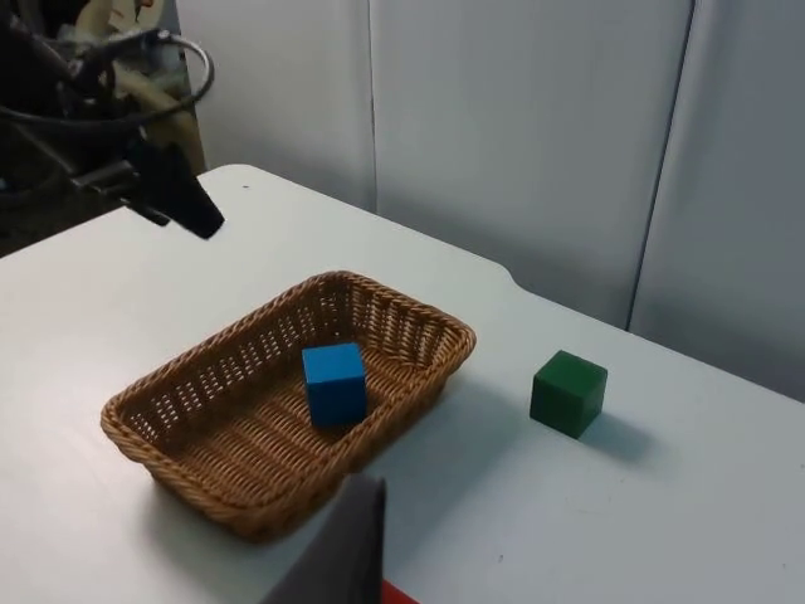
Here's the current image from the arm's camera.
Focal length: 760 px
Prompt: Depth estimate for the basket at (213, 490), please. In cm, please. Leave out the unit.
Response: 54.6

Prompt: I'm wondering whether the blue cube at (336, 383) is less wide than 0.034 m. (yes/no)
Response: No.

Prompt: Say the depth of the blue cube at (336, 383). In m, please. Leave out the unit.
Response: 0.658

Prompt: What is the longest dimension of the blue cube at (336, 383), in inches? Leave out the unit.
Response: 2.9

